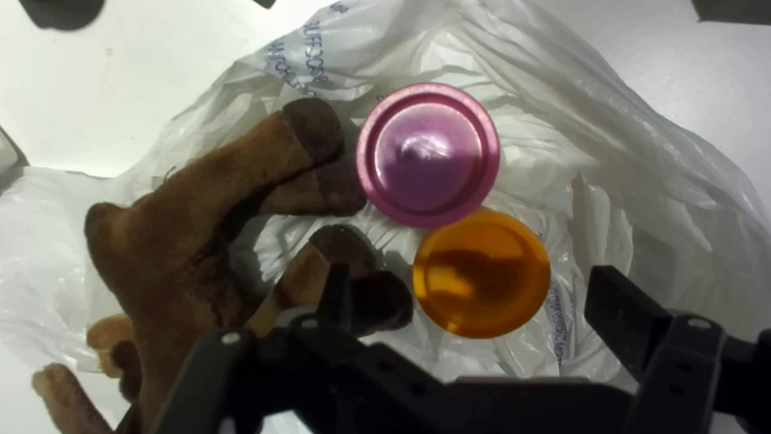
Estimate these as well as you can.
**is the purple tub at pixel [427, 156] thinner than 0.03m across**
no

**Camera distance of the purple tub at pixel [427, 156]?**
0.161m

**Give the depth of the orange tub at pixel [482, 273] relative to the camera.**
0.175m

